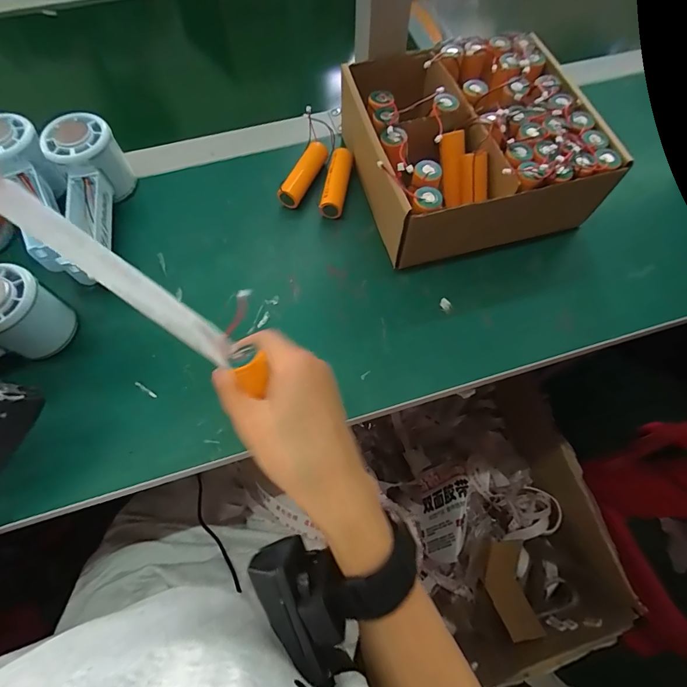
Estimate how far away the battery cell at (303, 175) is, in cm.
38.7
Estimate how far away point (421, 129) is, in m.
0.323
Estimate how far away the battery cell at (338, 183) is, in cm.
38.2
